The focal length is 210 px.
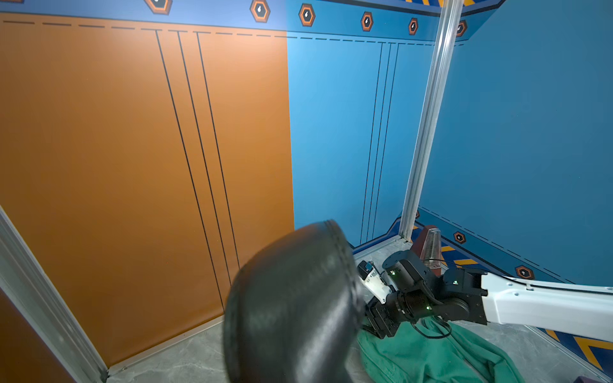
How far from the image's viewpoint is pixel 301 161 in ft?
2.19

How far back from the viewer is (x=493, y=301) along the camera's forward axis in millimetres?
354

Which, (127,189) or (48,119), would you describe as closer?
(48,119)

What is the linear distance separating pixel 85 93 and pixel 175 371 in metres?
0.52

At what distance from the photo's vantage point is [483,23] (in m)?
0.66

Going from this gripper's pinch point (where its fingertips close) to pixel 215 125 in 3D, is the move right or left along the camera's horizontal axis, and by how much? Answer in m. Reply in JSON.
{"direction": "left", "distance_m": 0.201}

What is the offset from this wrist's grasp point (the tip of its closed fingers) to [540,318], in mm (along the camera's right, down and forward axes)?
(364, 135, 230)

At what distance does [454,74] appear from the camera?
29.96 inches

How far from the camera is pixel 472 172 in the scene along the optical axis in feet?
2.53

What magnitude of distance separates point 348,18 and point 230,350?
2.337 ft

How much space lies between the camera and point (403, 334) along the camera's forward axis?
0.255 ft

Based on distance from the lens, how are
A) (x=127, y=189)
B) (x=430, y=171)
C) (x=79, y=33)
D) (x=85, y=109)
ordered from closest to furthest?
(x=79, y=33), (x=85, y=109), (x=127, y=189), (x=430, y=171)

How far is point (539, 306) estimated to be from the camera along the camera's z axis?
32.4 centimetres

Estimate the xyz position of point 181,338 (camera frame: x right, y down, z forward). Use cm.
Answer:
(-35.6, 42.5, 64.6)

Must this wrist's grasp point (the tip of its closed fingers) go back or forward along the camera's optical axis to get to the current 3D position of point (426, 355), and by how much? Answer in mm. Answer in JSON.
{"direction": "back", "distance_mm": 30}

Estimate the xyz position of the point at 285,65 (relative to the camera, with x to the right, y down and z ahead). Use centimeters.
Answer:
(-3.6, -28.8, 54.2)

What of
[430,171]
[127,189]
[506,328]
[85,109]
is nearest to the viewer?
[85,109]

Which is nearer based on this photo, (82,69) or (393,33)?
(82,69)

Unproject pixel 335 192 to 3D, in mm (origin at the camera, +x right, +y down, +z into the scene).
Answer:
(129, 17, 786)

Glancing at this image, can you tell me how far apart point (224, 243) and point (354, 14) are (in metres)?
0.70

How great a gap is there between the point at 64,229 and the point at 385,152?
3.060ft

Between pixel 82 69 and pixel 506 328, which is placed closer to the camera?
pixel 82 69

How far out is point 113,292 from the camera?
0.54 metres

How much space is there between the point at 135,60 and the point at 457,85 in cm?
94.4

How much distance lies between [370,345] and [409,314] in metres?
0.18

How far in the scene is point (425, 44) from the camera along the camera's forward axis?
2.428 feet

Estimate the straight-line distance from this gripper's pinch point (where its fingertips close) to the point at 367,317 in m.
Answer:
0.50
